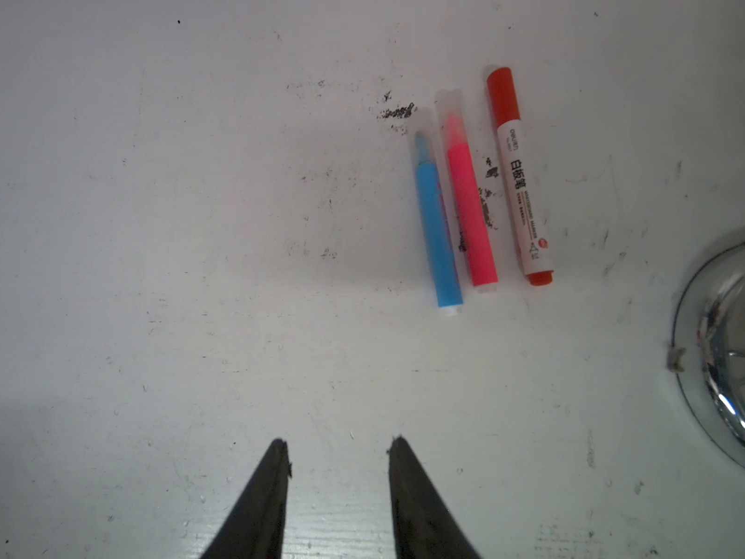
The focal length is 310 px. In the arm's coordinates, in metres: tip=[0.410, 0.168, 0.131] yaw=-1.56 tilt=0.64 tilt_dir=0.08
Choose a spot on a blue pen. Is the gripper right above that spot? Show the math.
Blue pen: pixel (419, 125)
Going straight down, the gripper lands at: (345, 386)
Gap right in the picture ≈ 0.056 m
Gap up in the picture ≈ 0.176 m
Picture right, in the arm's axes = (cos(yaw), sin(yaw)) = (cos(-1.56), sin(-1.56)) = (0.011, -1.000)
Picture up, in the arm's axes = (-sin(yaw), cos(yaw)) = (1.000, 0.011)
Move = gap right · picture right + gap up · picture up = 0.056 · (0.011, -1.000) + 0.176 · (1.000, 0.011) = (0.177, -0.054) m
Goal = tip + move = (0.410, 0.168) + (0.177, -0.054) = (0.587, 0.114) m
Length of the move = √(0.177² + (-0.054)²) = 0.185 m
Lined up (within 0.02 m)? 0.185 ≥ 0.02, so no
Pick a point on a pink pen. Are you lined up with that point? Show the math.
Pink pen: pixel (481, 262)
Going straight down, the gripper lands at: (345, 386)
Gap right in the picture ≈ 0.089 m
Gap up in the picture ≈ 0.076 m
Picture right, in the arm's axes = (cos(yaw), sin(yaw)) = (cos(-1.56), sin(-1.56)) = (0.011, -1.000)
Picture up, in the arm's axes = (-sin(yaw), cos(yaw)) = (1.000, 0.011)
Move = gap right · picture right + gap up · picture up = 0.089 · (0.011, -1.000) + 0.076 · (1.000, 0.011) = (0.077, -0.088) m
Goal = tip + move = (0.410, 0.168) + (0.077, -0.088) = (0.487, 0.080) m
Length of the move = √(0.077² + (-0.088)²) = 0.117 m
Lined up (within 0.02 m)? 0.117 ≥ 0.02, so no
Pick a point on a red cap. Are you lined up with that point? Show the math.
Red cap: pixel (500, 82)
Going straight down, the gripper lands at: (345, 386)
Gap right in the picture ≈ 0.110 m
Gap up in the picture ≈ 0.196 m
Picture right, in the arm's axes = (cos(yaw), sin(yaw)) = (cos(-1.56), sin(-1.56)) = (0.011, -1.000)
Picture up, in the arm's axes = (-sin(yaw), cos(yaw)) = (1.000, 0.011)
Move = gap right · picture right + gap up · picture up = 0.110 · (0.011, -1.000) + 0.196 · (1.000, 0.011) = (0.197, -0.108) m
Goal = tip + move = (0.410, 0.168) + (0.197, -0.108) = (0.607, 0.060) m
Length of the move = √(0.197² + (-0.108)²) = 0.225 m
Lined up (within 0.02 m)? 0.225 ≥ 0.02, so no
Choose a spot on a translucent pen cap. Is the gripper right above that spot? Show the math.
Translucent pen cap: pixel (447, 98)
Going straight down, the gripper lands at: (345, 386)
Gap right in the picture ≈ 0.078 m
Gap up in the picture ≈ 0.195 m
Picture right, in the arm's axes = (cos(yaw), sin(yaw)) = (cos(-1.56), sin(-1.56)) = (0.011, -1.000)
Picture up, in the arm's axes = (-sin(yaw), cos(yaw)) = (1.000, 0.011)
Move = gap right · picture right + gap up · picture up = 0.078 · (0.011, -1.000) + 0.195 · (1.000, 0.011) = (0.196, -0.076) m
Goal = tip + move = (0.410, 0.168) + (0.196, -0.076) = (0.606, 0.092) m
Length of the move = √(0.196² + (-0.076)²) = 0.210 m
Lined up (within 0.02 m)? 0.210 ≥ 0.02, so no
